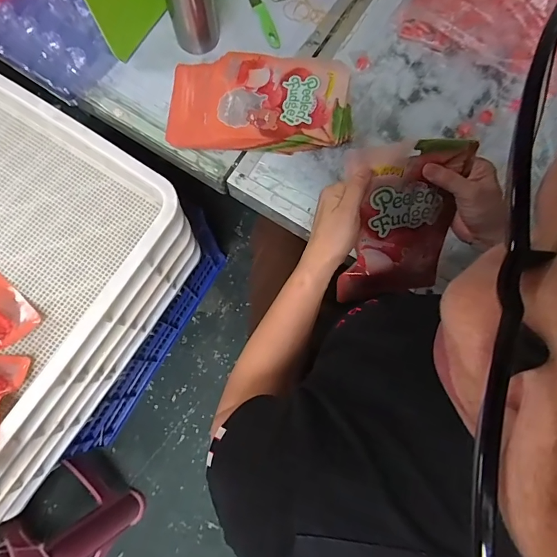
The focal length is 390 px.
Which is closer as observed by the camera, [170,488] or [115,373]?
[115,373]

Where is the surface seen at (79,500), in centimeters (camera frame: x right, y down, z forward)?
(-59.3, 66.4, 115.4)

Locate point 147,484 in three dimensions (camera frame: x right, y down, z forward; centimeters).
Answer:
(-37.9, 59.5, 111.9)

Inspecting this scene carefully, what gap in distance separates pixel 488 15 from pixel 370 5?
20.9cm

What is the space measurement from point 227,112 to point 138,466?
1007 mm

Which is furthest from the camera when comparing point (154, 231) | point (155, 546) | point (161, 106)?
point (155, 546)

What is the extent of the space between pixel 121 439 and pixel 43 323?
0.74 metres

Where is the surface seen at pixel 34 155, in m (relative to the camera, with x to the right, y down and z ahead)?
(-0.392, -0.198, 0.621)

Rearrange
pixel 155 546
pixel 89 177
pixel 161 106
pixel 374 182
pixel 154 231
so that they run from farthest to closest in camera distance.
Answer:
pixel 155 546 → pixel 161 106 → pixel 89 177 → pixel 154 231 → pixel 374 182

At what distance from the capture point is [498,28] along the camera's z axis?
676 mm

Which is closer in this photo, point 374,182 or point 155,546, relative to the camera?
point 374,182

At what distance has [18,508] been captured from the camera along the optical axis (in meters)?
0.69

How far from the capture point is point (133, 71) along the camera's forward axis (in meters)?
0.70

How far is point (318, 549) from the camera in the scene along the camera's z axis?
7.06 inches

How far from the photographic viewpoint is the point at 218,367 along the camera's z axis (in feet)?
3.99

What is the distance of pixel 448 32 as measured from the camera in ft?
2.25

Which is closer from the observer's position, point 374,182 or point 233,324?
point 374,182

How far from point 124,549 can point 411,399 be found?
120.7 cm

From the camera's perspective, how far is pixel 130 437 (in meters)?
1.15

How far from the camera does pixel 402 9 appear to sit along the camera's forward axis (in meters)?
0.72

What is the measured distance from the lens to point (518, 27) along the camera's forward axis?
67.6 centimetres

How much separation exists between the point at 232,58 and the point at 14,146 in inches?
15.31

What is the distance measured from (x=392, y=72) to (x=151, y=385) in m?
1.06
